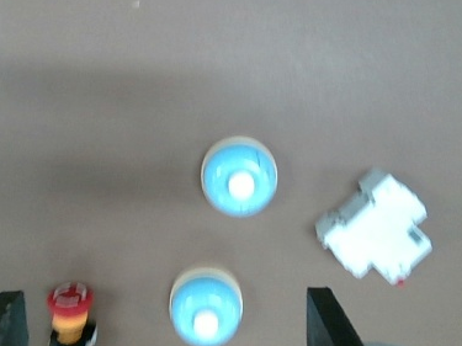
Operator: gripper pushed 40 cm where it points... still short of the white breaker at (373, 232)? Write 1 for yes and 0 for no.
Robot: 0
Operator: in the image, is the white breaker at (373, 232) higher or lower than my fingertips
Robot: higher
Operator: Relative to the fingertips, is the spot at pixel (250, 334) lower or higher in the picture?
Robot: lower
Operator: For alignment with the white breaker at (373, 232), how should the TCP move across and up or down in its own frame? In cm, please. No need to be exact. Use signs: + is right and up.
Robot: 15, -5
